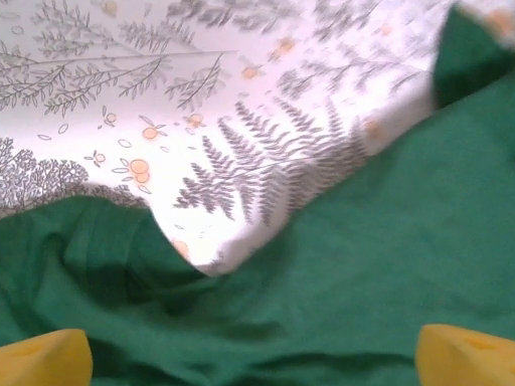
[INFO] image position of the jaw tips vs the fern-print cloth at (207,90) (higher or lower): lower
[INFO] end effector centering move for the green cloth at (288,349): right by 2.5 centimeters and down by 12.1 centimeters
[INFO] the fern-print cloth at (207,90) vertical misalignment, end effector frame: up by 2.1 centimeters
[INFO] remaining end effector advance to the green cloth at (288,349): 11.3 centimeters
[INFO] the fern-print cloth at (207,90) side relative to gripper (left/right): left
